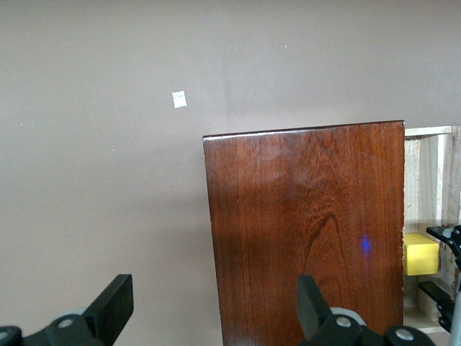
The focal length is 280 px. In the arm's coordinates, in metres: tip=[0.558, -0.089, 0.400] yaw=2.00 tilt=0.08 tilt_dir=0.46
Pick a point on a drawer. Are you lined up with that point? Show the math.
Drawer: at (430, 181)
Where the gripper would land: (224, 198)
Error right in the image: about 0.317 m
Error up in the image: about 0.003 m
Image right, in the arm's axes = (cos(yaw), sin(yaw)) = (cos(2.00), sin(2.00)) = (-0.416, 0.909)
Image up, in the arm's axes = (-sin(yaw), cos(yaw)) = (-0.909, -0.416)
Move = error right * image right + error up * image up = 0.317 * (-0.416, 0.909) + 0.003 * (-0.909, -0.416) = (-0.135, 0.287) m
Target = tip + move = (0.558, -0.089) + (-0.135, 0.287) = (0.423, 0.198) m
Length of the move = sqrt((-0.135)^2 + 0.287^2) = 0.317 m
Lined up (within 0.02 m)? 0.317 >= 0.02, so no
